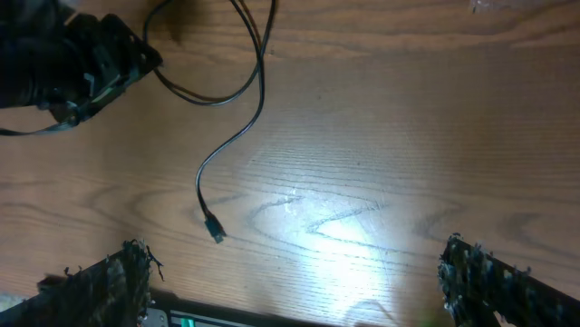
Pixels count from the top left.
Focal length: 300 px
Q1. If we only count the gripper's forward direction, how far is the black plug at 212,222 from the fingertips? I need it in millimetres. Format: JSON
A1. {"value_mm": 293}

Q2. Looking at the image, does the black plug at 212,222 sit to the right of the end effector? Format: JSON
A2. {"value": false}

